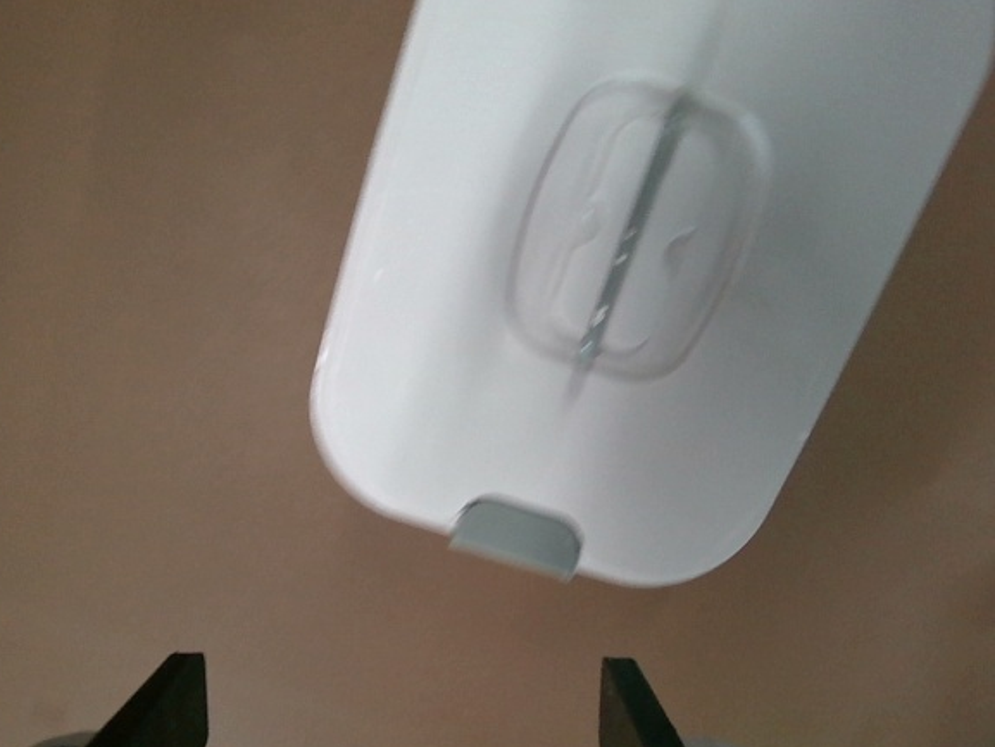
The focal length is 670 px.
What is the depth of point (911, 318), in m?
0.451
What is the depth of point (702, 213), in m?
0.301
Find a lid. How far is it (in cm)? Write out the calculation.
Pixel: (461, 307)
Edge pixels: (367, 171), (869, 314)
Apparent size = sqrt((869 - 367)^2 + (314 - 171)^2) = 522 px
Physical size ≈ 24.1 cm
Depth = focal length * physical size / apparent size = 670 * 24.1 / 522 = 30.9 cm
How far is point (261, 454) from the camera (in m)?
0.479
